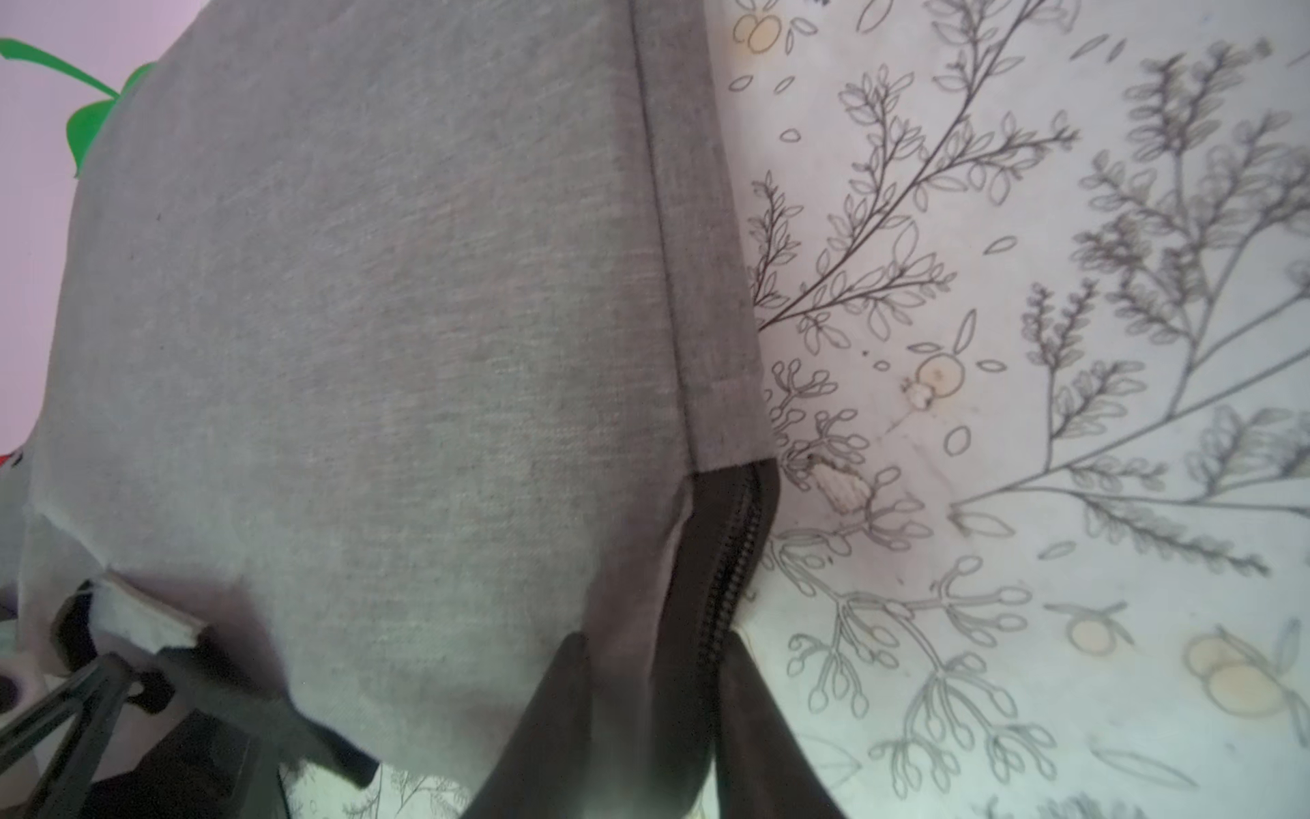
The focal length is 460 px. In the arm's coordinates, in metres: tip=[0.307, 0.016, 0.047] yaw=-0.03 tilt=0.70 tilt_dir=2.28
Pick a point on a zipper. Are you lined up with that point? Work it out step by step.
Zipper: at (731, 560)
Spot straight below the gripper: (651, 668)
Gap right in the picture ≈ 0.014 m
Gap up in the picture ≈ 0.021 m
Picture right, in the arm's axes = (cos(yaw), sin(yaw)) = (cos(-0.03), sin(-0.03)) = (1.000, -0.030)
Picture up, in the arm's axes = (-sin(yaw), cos(yaw)) = (0.030, 1.000)
Move = gap right × picture right + gap up × picture up = 0.014 × (1.000, -0.030) + 0.021 × (0.030, 1.000) = (0.015, 0.021) m
New position = tip + move = (0.307, 0.016) + (0.015, 0.021) = (0.322, 0.037) m
Distance to move = √(0.015² + 0.021²) = 0.026 m
Lined up (within 0.02 m)? 0.026 ≥ 0.02, so no
